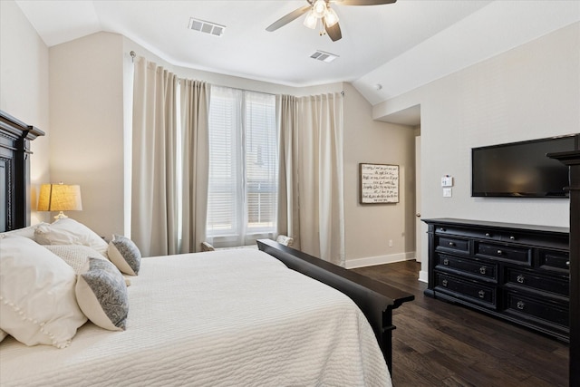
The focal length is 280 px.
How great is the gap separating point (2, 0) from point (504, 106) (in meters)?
4.58

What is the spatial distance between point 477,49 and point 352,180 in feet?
7.62

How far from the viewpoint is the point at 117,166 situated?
10.3ft

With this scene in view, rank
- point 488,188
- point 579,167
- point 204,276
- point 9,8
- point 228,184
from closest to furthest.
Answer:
point 579,167
point 204,276
point 9,8
point 488,188
point 228,184

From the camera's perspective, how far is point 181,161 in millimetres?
3729

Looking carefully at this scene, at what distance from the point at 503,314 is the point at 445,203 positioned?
1.46 m

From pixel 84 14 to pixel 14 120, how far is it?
1431mm

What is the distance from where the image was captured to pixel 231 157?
412 cm

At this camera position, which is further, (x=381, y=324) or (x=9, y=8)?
(x=9, y=8)

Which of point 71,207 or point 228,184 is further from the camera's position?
point 228,184

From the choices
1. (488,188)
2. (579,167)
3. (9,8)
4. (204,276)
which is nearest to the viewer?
(579,167)

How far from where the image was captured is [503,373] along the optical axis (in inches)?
74.5

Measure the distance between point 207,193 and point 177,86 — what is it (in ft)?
4.81

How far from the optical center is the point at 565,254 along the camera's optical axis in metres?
2.28

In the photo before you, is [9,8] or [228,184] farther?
[228,184]

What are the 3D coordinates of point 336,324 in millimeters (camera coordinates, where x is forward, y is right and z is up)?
(1275, 210, -592)

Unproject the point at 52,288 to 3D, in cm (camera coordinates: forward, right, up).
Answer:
(108, -91, -36)

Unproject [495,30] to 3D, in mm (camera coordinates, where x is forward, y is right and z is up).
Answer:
(2918, 2116, 1682)

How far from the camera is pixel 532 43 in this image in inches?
111

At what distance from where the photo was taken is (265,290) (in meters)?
1.54

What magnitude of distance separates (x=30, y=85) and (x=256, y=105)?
259cm

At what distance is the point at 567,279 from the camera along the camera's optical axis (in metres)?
2.25

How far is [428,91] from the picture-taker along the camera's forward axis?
3910 mm
